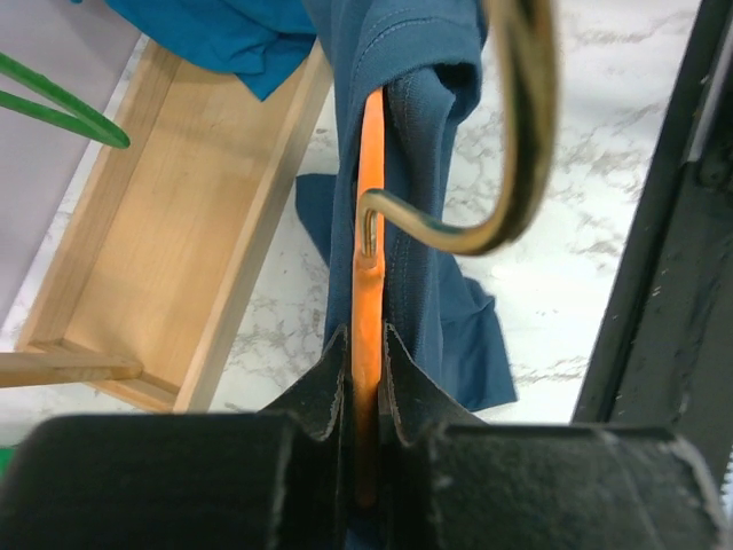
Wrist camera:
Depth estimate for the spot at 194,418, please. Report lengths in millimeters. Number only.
35
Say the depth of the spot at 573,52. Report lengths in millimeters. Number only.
542
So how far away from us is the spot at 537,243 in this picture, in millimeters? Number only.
509
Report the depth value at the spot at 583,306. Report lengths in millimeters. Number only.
490
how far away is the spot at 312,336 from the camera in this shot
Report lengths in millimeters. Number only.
529
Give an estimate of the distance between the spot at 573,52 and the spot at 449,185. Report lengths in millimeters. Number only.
225
